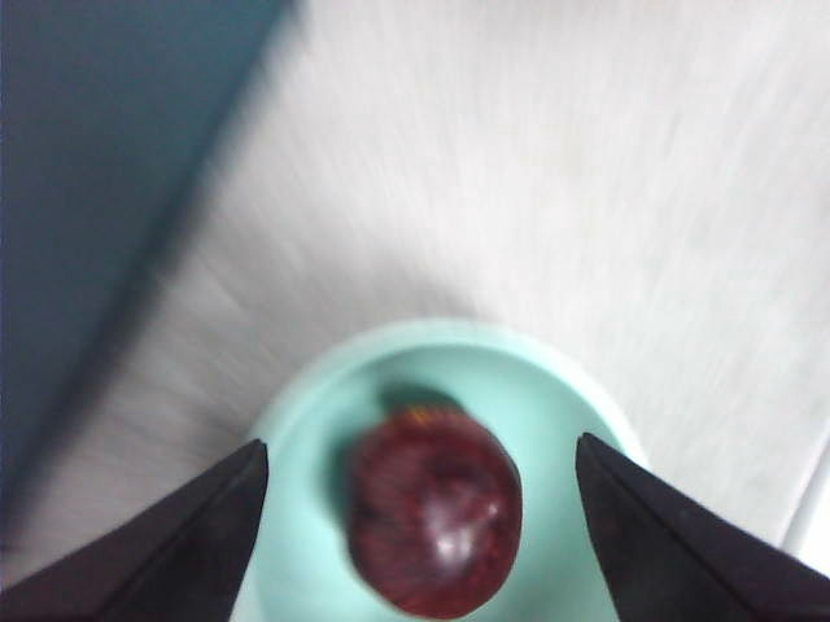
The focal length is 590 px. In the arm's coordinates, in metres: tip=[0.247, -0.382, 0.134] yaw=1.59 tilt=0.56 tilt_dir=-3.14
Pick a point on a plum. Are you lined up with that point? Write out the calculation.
Plum: pixel (435, 509)
Spot straight below the gripper: (427, 447)
Offset right in the picture ~ 0.002 m
Offset up in the picture ~ -0.016 m
Picture right, in the arm's axes = (cos(yaw), sin(yaw)) = (cos(1.59), sin(1.59)) = (-0.019, 1.000)
Picture up, in the arm's axes = (-sin(yaw), cos(yaw)) = (-1.000, -0.019)
Move = offset right * picture right + offset up * picture up = 0.002 * (-0.019, 1.000) + (-0.016) * (-1.000, -0.019) = (0.016, 0.002) m
New position = tip + move = (0.247, -0.382) + (0.016, 0.002) = (0.263, -0.380) m
Length of the move = sqrt(0.016**2 + 0.002**2) = 0.016 m
Lined up (within 0.02 m)? 0.016 < 0.02, so yes
